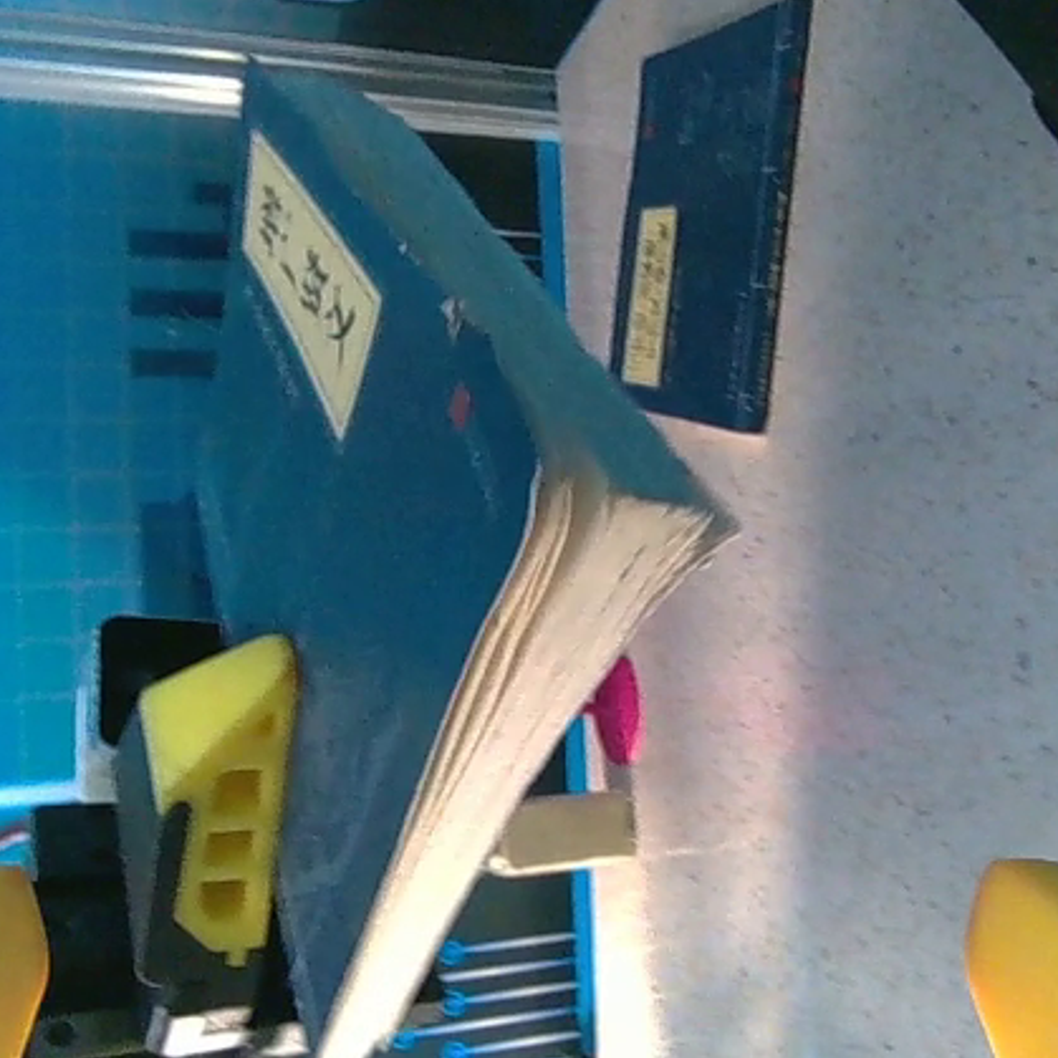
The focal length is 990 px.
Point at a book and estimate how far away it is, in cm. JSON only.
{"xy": [718, 114], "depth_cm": 46.4}
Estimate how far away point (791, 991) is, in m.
0.440
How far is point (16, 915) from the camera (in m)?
0.090
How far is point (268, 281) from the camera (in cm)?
23.0
